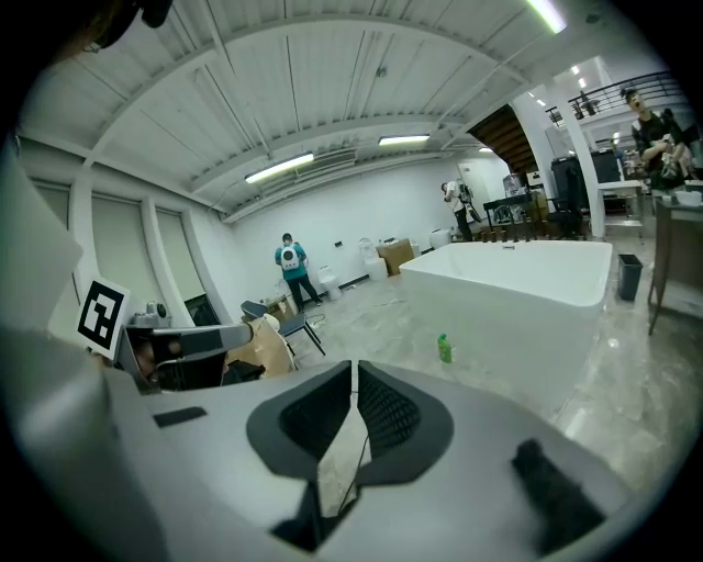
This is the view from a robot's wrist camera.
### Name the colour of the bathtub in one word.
White

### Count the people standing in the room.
Three people

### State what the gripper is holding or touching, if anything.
The gripper does not appear to be holding anything.

### If I drew a straight line from the spot seen at (444, 349) to the surface at (404, 319), how long would it be?
around 2.5 ft

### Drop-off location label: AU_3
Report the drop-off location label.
The drop-off location label is AU_3.

